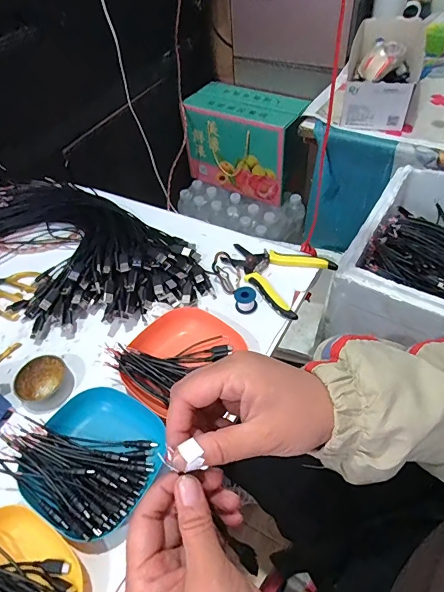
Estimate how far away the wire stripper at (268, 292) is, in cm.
58.8
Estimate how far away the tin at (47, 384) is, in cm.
49.6
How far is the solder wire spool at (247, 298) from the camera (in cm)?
55.0
